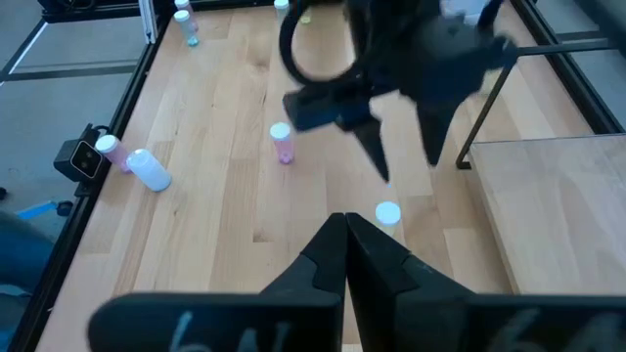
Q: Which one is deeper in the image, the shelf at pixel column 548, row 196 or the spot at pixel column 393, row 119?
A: The spot at pixel column 393, row 119.
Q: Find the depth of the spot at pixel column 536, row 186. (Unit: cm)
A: 36.4 cm.
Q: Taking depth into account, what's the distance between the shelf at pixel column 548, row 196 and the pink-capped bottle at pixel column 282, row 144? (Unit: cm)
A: 31.8 cm.
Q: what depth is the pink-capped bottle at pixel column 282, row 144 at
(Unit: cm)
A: 42.0 cm.
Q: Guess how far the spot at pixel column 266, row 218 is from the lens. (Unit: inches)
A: 16.4 in.
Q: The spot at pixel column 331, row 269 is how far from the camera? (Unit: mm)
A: 69 mm.
